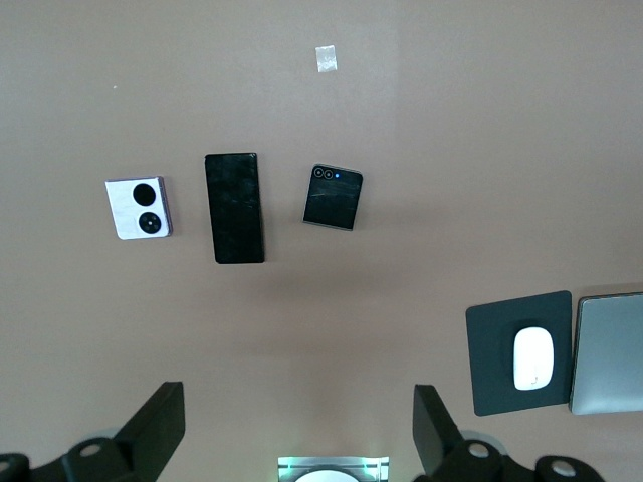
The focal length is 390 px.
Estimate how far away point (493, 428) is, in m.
0.661
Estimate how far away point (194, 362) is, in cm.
62.7
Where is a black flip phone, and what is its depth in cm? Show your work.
Pixel: (231, 173)
Endpoints: (230, 153), (239, 262)
Size in the image = √((239 - 230)² + (262 - 153)²) = 109 px
True size ≈ 15.5 cm
Depth = focal length · true size / size in the image = 390 · 15.5 / 109 = 55.5 cm
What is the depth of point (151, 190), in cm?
53.2
